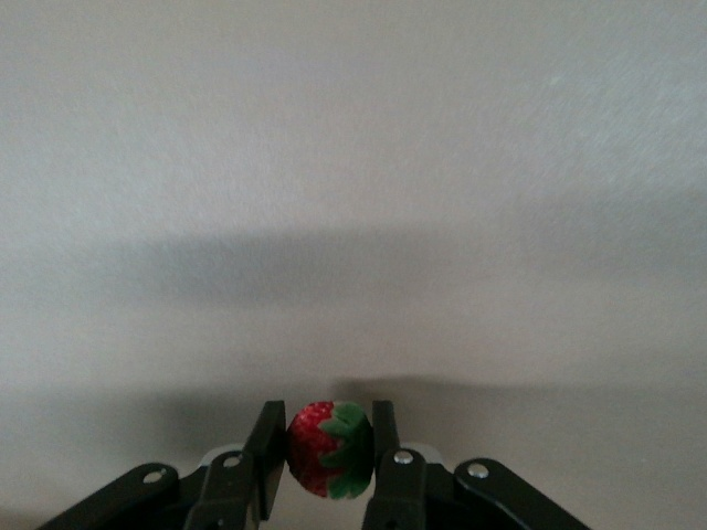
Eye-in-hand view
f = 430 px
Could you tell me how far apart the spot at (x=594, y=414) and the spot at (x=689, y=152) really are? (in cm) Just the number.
9.7
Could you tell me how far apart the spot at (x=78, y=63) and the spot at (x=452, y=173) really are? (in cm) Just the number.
16.5
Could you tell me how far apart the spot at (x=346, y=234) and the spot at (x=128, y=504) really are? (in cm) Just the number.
10.9
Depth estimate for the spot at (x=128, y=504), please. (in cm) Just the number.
9.8
